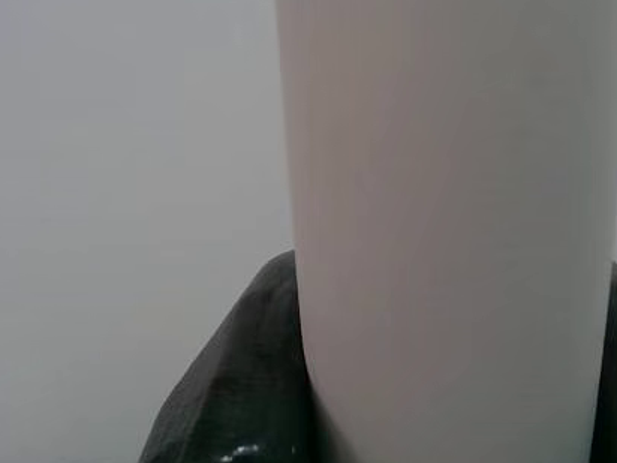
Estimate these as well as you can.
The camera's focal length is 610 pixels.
For this image, determine the depth of the point at x=470, y=328. (Unit: millimeters)
55
More than 86 millimetres between the camera and the white tube located at x=451, y=225? Reply YES or NO.
NO
If you measured straight from the point at x=391, y=192 to the white tube located at x=451, y=225 with a ruler, what would you get? (Unit: millimeters)
6
Estimate how far from the lens the point at x=304, y=301 is. (Unit: millimeters)
65
Looking at this photo, what's the depth of the point at x=313, y=316? (Unit: millimeters)
63
